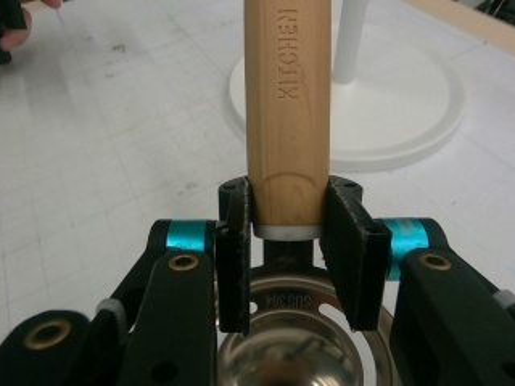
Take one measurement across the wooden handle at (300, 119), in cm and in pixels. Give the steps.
Actual size ≈ 2.0 cm
Edge pixels: (247, 119), (329, 119)
Apparent size = 329 − 247 = 82 px
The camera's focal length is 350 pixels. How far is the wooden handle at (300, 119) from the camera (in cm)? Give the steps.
Depth = focal length × actual size / apparent size = 350 × 2.0 / 82 = 8.5 cm
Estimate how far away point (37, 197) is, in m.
0.268
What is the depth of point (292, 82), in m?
0.081
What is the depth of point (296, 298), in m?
0.085
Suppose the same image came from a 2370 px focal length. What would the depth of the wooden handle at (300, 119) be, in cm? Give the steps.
Depth = focal length × actual size / apparent size = 2370 × 2.0 / 82 = 57.8 cm
